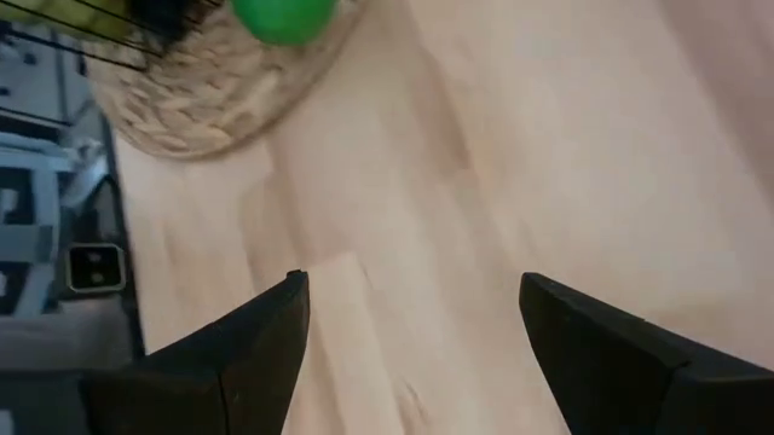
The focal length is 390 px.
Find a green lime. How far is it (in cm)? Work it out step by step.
Position in the image: (283, 22)
Endpoints: (242, 22), (328, 22)
Size in the image = 328 - 242 = 86 px
Physical size ≈ 5.2 cm
Distance from the camera = focal length * physical size / size in the image = 390 * 5.2 / 86 = 23.6 cm
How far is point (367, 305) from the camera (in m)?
0.253
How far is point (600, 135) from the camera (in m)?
0.198
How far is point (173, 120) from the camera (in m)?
0.342
